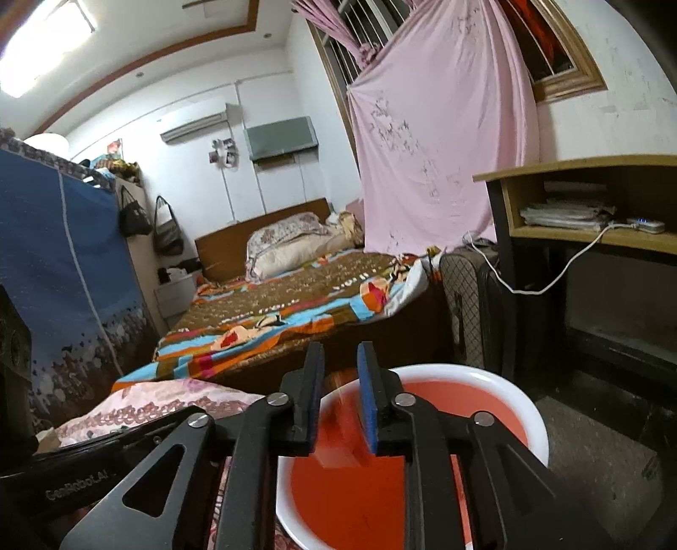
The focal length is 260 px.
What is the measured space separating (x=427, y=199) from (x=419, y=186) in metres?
0.091

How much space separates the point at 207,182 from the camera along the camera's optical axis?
2.328m

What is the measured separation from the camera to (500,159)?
698 millimetres

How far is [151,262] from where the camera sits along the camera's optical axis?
2014 mm

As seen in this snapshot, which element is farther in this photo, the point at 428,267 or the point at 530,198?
the point at 428,267

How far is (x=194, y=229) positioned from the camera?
2.362 meters

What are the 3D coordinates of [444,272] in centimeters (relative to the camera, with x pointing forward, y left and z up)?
(76.7, -34.1, 3.2)

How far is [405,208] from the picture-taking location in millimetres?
1432

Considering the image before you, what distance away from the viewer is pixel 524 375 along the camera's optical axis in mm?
603

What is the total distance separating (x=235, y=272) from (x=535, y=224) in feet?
8.020

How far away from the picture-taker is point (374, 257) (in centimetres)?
153.3

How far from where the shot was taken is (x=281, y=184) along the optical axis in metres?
2.559

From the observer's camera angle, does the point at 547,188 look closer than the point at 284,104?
Yes

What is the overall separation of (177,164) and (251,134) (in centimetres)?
86.0

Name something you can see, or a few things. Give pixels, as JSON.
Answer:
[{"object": "blue wardrobe", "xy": [55, 262]}]

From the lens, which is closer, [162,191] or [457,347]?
[457,347]

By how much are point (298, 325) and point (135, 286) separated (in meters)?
1.622

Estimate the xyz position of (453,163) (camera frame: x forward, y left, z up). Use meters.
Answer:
(0.970, -0.516, 0.522)
